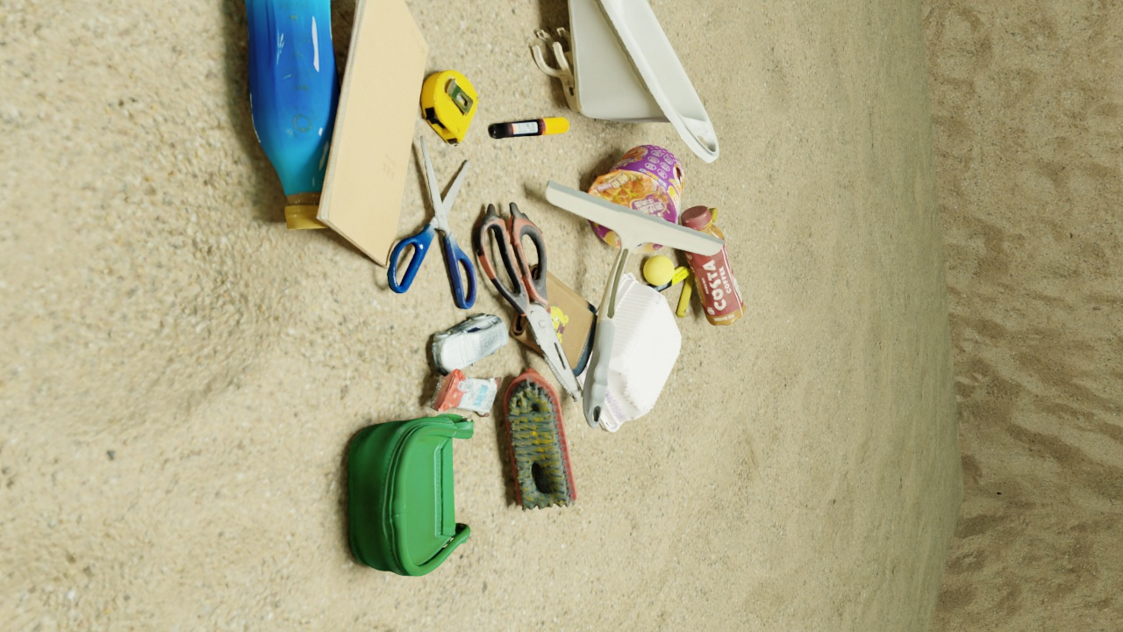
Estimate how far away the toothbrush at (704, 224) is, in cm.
118.0
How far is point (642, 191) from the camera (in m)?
0.92
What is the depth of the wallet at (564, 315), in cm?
88.8
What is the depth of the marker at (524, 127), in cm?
85.5
